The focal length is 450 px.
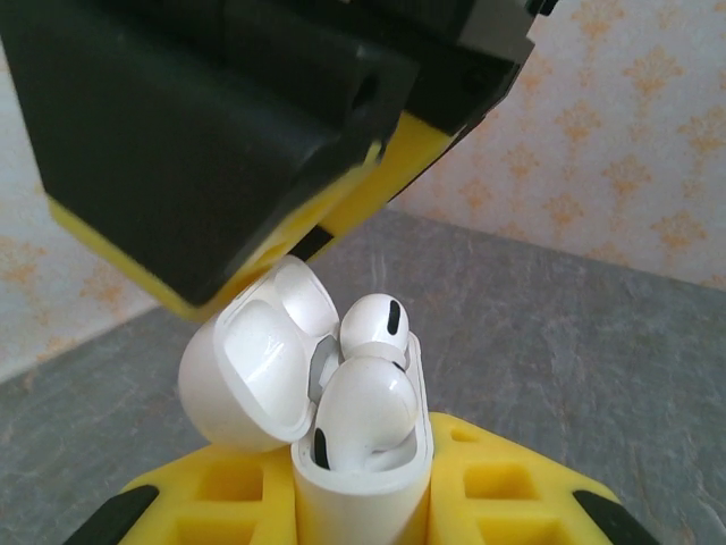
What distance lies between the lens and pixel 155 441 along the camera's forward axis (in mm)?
362

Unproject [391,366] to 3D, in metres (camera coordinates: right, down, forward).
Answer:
(0.005, 0.014, 0.065)

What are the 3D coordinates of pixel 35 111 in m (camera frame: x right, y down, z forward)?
(-0.051, -0.026, 0.070)

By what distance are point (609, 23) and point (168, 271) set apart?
0.629m

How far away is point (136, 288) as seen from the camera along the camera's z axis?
55.9 centimetres

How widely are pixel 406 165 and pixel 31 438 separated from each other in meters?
0.420

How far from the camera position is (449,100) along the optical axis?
4.17 inches

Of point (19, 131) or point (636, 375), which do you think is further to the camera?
point (19, 131)

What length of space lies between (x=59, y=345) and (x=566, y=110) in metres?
0.691

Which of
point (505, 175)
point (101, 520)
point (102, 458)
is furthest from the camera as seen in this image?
point (505, 175)

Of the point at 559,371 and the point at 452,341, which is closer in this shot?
the point at 559,371

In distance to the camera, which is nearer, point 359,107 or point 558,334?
point 359,107

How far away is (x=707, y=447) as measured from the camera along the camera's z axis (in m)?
0.326

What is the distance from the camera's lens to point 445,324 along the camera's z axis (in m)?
0.477

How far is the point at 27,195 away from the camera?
1.465ft

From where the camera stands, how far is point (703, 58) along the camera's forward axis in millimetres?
479

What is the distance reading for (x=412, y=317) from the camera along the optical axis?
19.43 inches

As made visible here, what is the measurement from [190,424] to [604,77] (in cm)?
60.3

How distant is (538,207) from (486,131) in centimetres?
13.9

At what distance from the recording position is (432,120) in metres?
0.109

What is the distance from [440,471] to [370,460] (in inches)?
0.43

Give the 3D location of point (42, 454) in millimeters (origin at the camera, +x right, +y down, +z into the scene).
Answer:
(-254, 146, 357)

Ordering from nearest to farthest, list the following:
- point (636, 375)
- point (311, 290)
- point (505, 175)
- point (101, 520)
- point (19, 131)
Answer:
point (101, 520) → point (311, 290) → point (636, 375) → point (19, 131) → point (505, 175)
